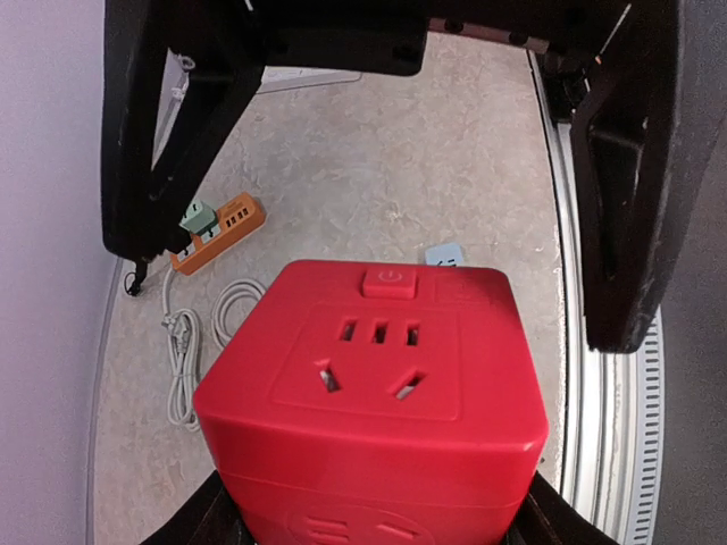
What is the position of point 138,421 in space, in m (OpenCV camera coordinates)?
(-0.353, 0.231, 0.527)

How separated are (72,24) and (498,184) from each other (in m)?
0.768

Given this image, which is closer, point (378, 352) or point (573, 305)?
point (378, 352)

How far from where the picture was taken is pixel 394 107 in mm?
593

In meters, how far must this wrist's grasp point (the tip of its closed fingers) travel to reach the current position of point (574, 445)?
0.401

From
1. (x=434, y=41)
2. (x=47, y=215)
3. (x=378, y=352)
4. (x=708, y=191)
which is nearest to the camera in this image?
(x=378, y=352)

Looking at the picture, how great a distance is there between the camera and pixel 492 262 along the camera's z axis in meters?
0.477

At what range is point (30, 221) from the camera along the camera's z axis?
46.5 cm

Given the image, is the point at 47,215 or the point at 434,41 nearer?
the point at 47,215

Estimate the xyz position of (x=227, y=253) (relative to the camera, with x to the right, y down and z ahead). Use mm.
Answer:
(-206, -29, 579)

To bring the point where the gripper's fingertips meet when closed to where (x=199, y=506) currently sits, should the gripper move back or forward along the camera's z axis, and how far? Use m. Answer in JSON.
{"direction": "back", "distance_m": 0.028}

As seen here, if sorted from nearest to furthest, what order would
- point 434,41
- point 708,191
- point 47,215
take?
point 708,191 → point 47,215 → point 434,41

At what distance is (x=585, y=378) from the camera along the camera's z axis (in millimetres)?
404

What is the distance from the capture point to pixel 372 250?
1.711ft

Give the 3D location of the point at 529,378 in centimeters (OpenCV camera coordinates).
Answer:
(2.8, 1.8, 6.2)

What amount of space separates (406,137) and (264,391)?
1.821 ft

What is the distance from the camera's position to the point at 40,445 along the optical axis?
1.478 ft

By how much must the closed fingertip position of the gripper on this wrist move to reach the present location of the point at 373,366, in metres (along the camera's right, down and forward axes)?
(0.000, -0.035, -0.028)

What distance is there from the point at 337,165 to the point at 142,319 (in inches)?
15.72

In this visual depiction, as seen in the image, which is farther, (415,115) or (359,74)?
(359,74)

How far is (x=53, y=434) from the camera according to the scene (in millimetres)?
482

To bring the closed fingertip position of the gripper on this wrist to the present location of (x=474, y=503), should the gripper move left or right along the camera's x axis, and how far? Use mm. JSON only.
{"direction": "right", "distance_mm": 17}

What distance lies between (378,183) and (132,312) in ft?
1.489

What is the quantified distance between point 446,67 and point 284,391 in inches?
26.05

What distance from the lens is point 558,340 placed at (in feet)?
1.404

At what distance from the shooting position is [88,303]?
22.96 inches

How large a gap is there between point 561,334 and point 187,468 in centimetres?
52.6
